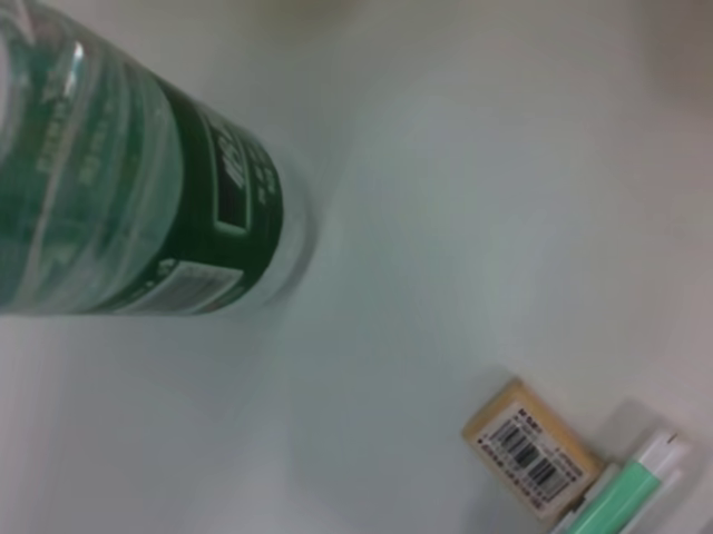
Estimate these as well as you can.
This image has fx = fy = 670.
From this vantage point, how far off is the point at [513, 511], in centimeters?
~19.0 centimeters

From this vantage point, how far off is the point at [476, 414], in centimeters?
~19.3 centimeters

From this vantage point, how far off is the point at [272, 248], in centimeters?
~18.3 centimeters

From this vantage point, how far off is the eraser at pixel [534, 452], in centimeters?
~18.1 centimeters

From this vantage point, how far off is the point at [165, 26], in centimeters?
~23.7 centimeters

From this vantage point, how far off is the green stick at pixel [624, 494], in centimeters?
~17.4 centimeters

